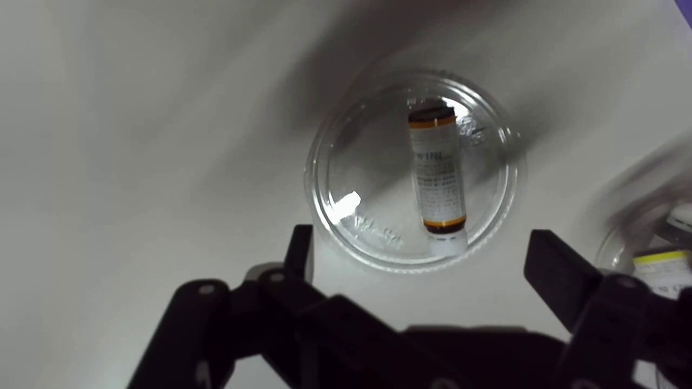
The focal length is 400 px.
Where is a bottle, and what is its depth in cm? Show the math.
Pixel: (438, 175)
Opposite edges: (429, 100), (446, 256)
Span in the image = sqrt((446 - 429)^2 + (256 - 100)^2) = 157 px
Actual span: about 8.9 cm
Distance from the camera = focal length * actual span / span in the image = 400 * 8.9 / 157 = 22.7 cm
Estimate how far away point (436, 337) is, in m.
0.094
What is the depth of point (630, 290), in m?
0.112
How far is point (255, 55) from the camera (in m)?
0.216
